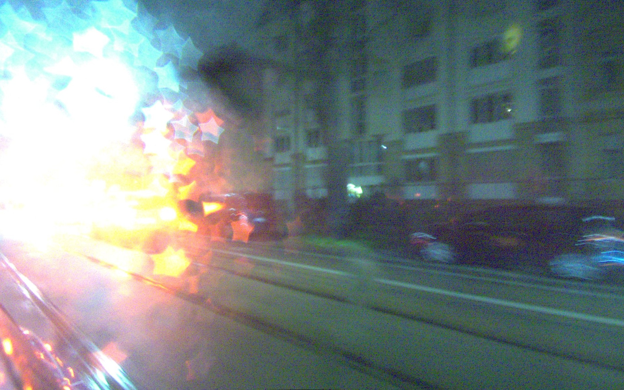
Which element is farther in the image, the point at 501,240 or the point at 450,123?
the point at 450,123

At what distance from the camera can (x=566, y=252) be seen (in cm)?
629

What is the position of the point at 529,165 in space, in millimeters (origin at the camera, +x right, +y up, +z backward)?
(10730, 1310, -15630)

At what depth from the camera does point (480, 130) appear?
17240 mm

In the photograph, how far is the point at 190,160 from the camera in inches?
1488

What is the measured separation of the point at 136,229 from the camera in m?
11.4

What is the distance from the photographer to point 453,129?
17949mm

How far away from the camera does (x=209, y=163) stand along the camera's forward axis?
1377 inches

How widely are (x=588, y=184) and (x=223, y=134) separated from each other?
1177 inches

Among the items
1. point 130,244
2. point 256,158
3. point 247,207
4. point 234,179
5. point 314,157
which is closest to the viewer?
point 130,244

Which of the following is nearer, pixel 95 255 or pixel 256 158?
pixel 95 255

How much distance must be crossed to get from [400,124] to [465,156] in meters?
4.36

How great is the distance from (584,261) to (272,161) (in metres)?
23.8

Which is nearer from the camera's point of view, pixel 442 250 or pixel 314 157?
pixel 442 250

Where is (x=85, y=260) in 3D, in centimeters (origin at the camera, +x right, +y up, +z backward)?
(-567, -164, -828)

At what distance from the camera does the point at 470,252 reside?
24.2 ft

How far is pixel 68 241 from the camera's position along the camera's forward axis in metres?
12.2

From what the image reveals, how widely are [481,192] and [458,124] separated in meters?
3.78

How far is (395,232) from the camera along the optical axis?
12.7m

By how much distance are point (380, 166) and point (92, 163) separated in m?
57.2

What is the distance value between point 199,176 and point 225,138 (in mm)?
5494

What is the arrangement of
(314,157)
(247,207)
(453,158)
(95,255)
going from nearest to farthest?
(95,255), (247,207), (453,158), (314,157)

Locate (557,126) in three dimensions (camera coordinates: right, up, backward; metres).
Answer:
(11.66, 3.03, -15.10)
